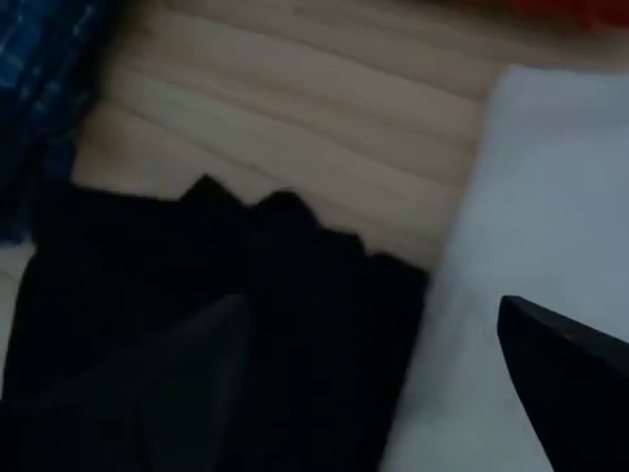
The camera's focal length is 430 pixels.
How much distance separates the camera from the surface at <274, 144>? No need to be exact.
12in

How far do you reckon the surface at <274, 144> is from the surface at <535, 336>? No need to be exact.
10in

The surface at <408, 36>: how much farther than the surface at <535, 336>? No need to be exact.
8in

